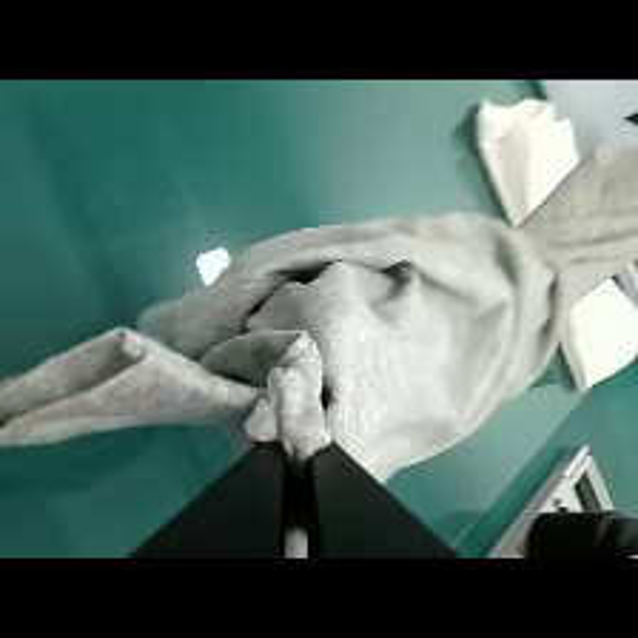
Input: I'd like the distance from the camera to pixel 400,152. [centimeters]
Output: About 69.1 cm.
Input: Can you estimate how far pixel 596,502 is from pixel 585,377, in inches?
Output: About 5.6 in, straight-line.
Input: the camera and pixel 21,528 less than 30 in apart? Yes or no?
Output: Yes
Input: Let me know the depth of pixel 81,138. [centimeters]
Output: Pixel 81,138 sits about 46.0 cm away.
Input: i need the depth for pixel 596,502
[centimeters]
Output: The camera is 77.6 cm from pixel 596,502.
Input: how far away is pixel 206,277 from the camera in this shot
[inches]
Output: The depth is 19.9 in.
